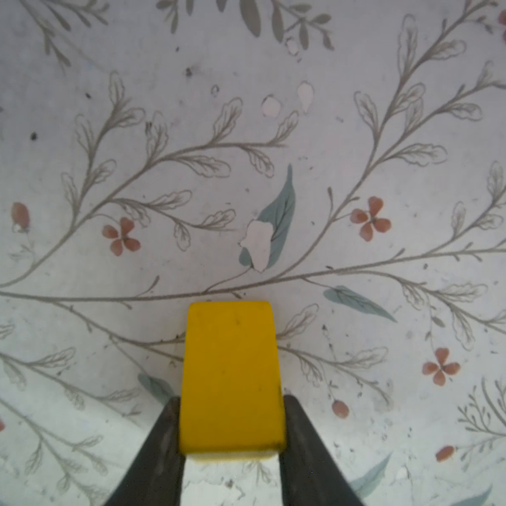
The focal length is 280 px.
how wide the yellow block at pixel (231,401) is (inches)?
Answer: 1.2
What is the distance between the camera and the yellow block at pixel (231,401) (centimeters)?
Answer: 8.2
